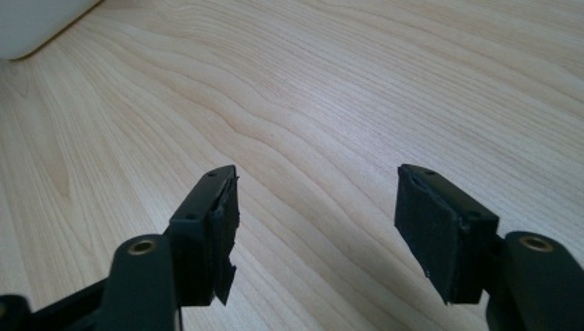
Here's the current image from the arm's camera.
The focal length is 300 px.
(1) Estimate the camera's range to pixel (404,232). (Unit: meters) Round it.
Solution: about 0.10 meters
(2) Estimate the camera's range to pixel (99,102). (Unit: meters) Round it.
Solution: about 0.23 meters
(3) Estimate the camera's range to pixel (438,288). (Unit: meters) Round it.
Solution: about 0.07 meters
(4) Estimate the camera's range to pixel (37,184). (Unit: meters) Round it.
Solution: about 0.21 meters
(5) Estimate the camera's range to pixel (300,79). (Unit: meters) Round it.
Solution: about 0.19 meters
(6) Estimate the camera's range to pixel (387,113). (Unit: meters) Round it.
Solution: about 0.16 meters
